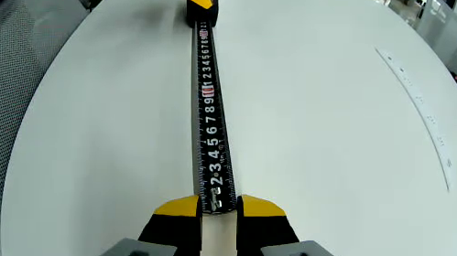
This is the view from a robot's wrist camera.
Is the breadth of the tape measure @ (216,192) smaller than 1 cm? No
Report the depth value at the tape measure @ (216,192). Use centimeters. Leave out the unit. 10.9
